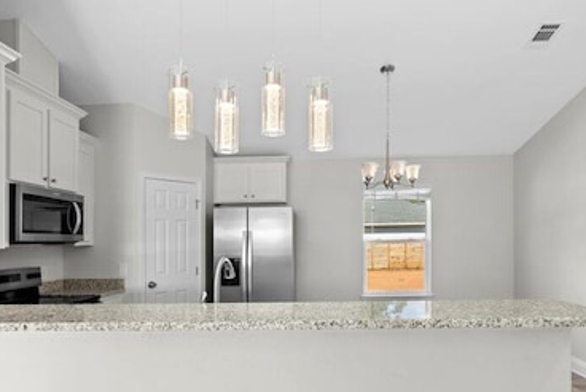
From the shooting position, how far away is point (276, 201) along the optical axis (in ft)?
19.0

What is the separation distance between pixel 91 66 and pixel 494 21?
287 cm

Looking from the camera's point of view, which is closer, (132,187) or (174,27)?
(174,27)

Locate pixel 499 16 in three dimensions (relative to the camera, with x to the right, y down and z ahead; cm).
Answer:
(138, -119, 368)

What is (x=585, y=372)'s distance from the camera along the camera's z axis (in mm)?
4555

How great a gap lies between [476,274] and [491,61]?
8.86 feet

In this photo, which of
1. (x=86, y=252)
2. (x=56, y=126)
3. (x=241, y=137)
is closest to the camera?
(x=56, y=126)

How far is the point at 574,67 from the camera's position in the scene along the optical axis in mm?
4364

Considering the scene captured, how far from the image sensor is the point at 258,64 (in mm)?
4124

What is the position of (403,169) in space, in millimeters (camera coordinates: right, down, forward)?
(845, -191, 4084)

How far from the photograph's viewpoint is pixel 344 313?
1.79 m

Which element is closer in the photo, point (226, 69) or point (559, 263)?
point (226, 69)

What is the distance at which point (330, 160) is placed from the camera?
6.06 meters

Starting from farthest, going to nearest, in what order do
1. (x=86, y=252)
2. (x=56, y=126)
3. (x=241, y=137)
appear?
1. (x=241, y=137)
2. (x=86, y=252)
3. (x=56, y=126)

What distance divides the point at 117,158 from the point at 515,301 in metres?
3.49

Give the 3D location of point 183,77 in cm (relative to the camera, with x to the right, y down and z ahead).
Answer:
(-40, -42, 199)

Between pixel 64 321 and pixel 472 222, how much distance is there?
17.2 ft

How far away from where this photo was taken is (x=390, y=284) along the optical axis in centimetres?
605

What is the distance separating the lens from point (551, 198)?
16.9 feet

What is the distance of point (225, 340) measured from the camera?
192 centimetres

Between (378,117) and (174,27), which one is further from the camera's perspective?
(378,117)

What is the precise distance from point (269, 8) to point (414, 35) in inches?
42.0

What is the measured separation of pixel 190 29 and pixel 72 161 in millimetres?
1240
